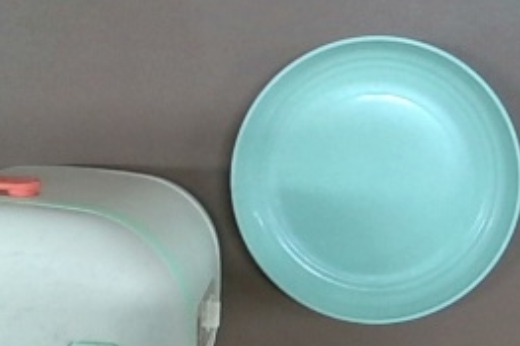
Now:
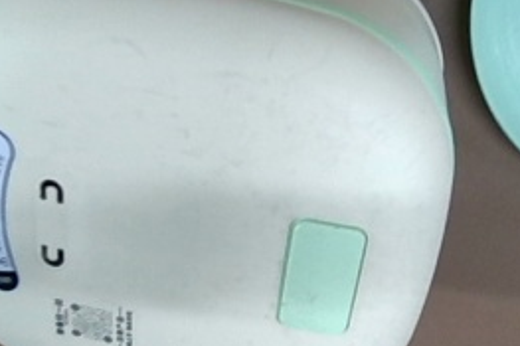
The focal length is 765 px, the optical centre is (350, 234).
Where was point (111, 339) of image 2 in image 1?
out of view
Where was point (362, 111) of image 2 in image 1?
[103, 267]
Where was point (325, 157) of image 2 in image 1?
[83, 299]
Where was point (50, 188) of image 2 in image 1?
out of view
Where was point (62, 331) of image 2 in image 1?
out of view
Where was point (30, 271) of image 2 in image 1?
out of view
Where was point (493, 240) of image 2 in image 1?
out of view
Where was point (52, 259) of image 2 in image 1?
out of view
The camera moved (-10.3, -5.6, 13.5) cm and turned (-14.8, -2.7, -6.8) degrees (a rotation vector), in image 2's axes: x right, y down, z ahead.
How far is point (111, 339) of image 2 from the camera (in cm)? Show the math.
Match in image 1: out of view, so can't triangulate
Estimated depth: about 28.2 cm
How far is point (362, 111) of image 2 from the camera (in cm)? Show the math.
Match in image 1: (103, 267)
Lens distortion: small
Without the rotation = (103, 267) rotated by (14.8, 2.7, 6.8) degrees = (146, 40)
Parallax in x = 146 - 362 = -216 px
Pixels from centre = 146 - 350 = -204 px
Depth = (focal length * move right - pixels from centre * move ahead) / parallax = (765 * (-10.3) - (-204) * 13.5) / (-216) = (-7879.5 - (-2754)) / (-216) = -5125.5 / (-216) = 23.7 cm
